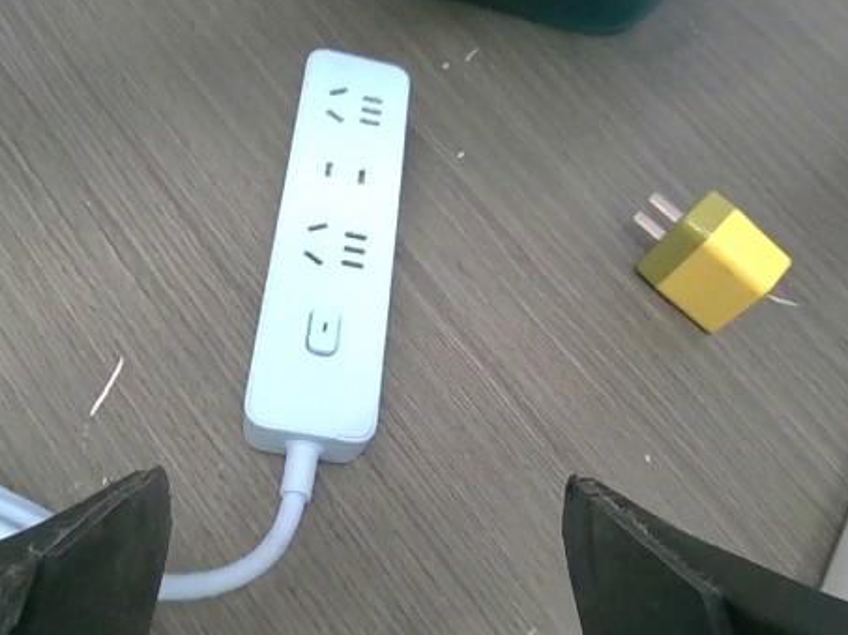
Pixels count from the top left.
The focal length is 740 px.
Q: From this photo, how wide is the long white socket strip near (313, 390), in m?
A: Roughly 0.043m
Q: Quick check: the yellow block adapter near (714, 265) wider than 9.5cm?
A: No
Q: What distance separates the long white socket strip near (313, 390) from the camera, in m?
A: Roughly 0.239m
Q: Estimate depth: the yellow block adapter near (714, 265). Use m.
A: Roughly 0.291m
